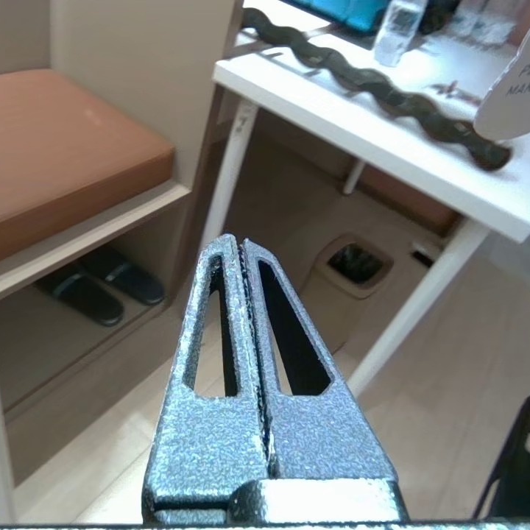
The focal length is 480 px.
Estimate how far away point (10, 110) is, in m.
0.98
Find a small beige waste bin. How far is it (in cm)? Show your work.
Position in the image: (352, 266)
Edge pixels: (311, 270), (364, 306)
Size in the image = √((364 - 311)² + (306 - 270)²) = 64 px
Physical size ≈ 15.6 cm
Distance = focal length · physical size / size in the image = 480 · 15.6 / 64 = 117.0 cm
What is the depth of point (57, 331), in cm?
115.9
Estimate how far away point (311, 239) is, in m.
1.75
